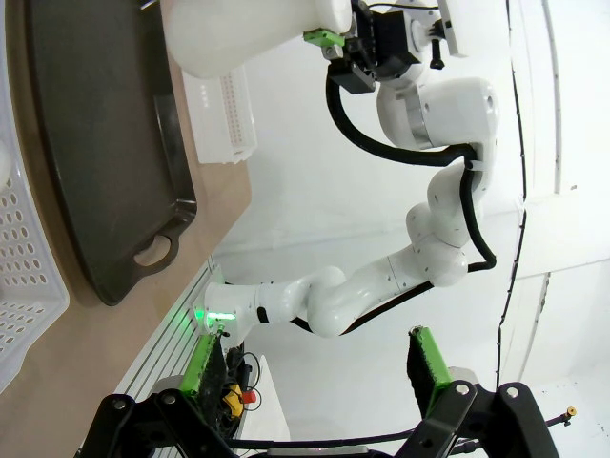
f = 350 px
Which is closest to the camera between the tray at (96, 143) and the point at (513, 126)? Reply in plain English.
Answer: Should be the tray at (96, 143).
The gripped flask at (249, 29) closer than 10cm to the lens? Yes or no?
Answer: No
Estimate the distance from the camera to the point at (410, 53). Use centimetres. Roughly is fine. Reply in plain English.
Answer: 32cm, roughly.
So how far away from us is the point at (272, 206) in this picture, in centimetres? Roughly is fine. Reply in plain English.
Answer: The point at (272, 206) sits about 180cm away.
i need the depth for the point at (275, 353)
Use centimetres. Roughly is fine. Reply in plain English.
Answer: About 200cm from the camera.
If you stretched a string from the point at (348, 30) straight to the gripped flask at (249, 29), how long would it be, in centimetres? Roughly is fine. Reply in plain English.
Answer: Close to 9cm.
If you measured straight from the tray at (96, 143) to the point at (318, 176) with a ruler, what would you get, in centimetres? Roughly is fine. Reply in plain English.
Answer: That's roughly 141cm.
